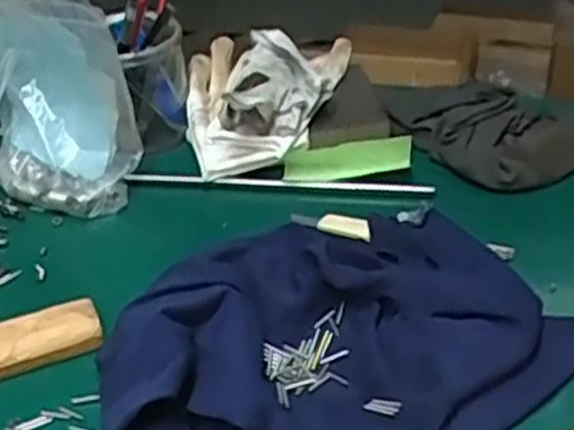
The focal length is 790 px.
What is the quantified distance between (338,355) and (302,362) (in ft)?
0.067

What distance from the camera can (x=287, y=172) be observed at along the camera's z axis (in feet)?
2.024

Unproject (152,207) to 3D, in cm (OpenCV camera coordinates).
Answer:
(-10.1, -0.5, 58.8)

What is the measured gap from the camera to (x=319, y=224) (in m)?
0.549

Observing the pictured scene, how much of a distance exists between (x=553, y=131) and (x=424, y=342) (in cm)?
26.4

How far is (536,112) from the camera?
0.630m

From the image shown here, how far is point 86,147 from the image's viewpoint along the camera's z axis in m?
0.617

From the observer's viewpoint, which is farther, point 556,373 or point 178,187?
point 178,187

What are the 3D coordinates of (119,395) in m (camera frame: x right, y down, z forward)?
(-0.084, 0.091, 0.394)

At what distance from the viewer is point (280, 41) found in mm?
626

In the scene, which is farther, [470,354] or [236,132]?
[236,132]

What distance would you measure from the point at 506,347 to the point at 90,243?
292mm

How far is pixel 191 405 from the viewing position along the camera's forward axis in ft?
1.313

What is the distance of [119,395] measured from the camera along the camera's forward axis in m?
0.394

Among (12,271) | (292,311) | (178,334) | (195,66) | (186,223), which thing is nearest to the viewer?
(178,334)

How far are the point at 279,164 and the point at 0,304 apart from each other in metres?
0.224

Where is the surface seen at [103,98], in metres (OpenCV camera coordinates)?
(-0.136, -0.087, 0.579)

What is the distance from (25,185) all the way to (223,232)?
0.157 metres

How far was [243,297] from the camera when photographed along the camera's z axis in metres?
0.448

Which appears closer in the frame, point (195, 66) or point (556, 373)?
point (556, 373)

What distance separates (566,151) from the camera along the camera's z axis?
61.6cm

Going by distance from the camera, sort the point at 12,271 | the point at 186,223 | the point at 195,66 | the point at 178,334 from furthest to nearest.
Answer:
the point at 195,66, the point at 186,223, the point at 12,271, the point at 178,334

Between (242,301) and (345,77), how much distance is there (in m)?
0.285
